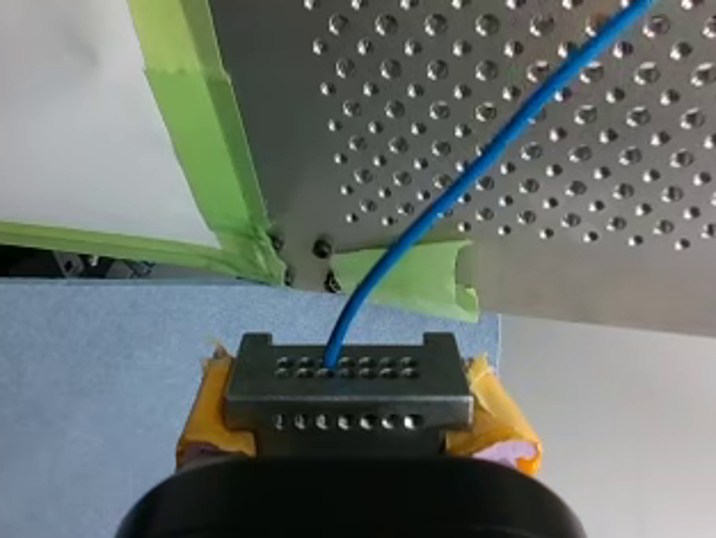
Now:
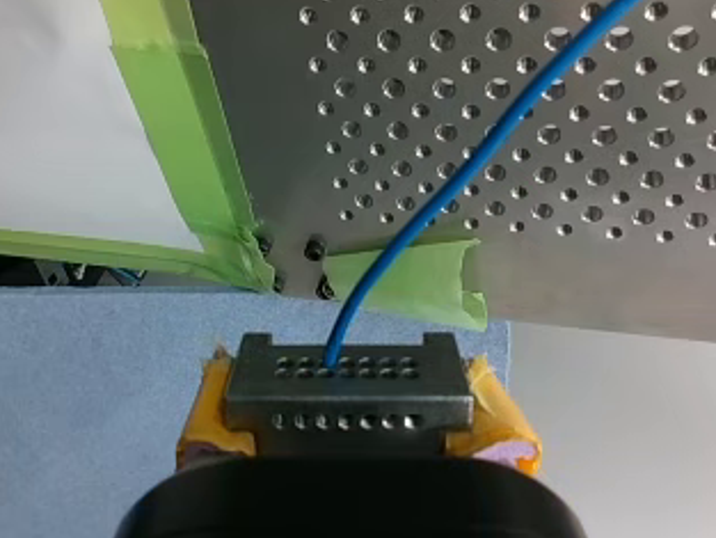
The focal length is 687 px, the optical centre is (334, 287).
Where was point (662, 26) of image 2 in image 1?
[629, 62]
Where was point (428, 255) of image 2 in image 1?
[426, 254]
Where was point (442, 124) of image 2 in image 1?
[438, 141]
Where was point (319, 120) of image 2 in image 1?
[328, 134]
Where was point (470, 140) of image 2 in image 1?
[462, 155]
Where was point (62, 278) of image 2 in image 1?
[78, 265]
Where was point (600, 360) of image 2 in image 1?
[589, 348]
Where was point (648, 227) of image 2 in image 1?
[621, 232]
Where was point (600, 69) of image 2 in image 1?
[576, 98]
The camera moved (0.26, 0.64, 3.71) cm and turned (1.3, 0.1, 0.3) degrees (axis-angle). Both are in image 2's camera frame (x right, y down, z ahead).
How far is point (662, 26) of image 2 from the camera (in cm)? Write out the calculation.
Match in image 1: (629, 62)
Lens distortion: small
Without the rotation = (629, 62) rotated by (-1.3, -0.1, -0.3) degrees = (624, 78)
Disparity in y = 78 - 26 = 52 px
Pixels from centre = 78 - 287 = -209 px
Depth = (focal length * move down - pixels from centre * move ahead) / disparity = (687 * 0.64 - (-209) * 3.71) / 52 = (439.68 - (-775.39)) / 52 = 1215.07 / 52 = 23.4 cm
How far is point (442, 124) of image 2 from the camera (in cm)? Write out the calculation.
Match in image 1: (438, 141)
Lens distortion: small
Without the rotation = (438, 141) rotated by (-1.3, -0.1, -0.3) degrees = (436, 157)
Disparity in y = 157 - 124 = 33 px
Pixels from centre = 157 - 287 = -130 px
Depth = (focal length * move down - pixels from centre * move ahead) / disparity = (687 * 0.64 - (-130) * 3.71) / 33 = (439.68 - (-482.3)) / 33 = 921.98 / 33 = 27.9 cm
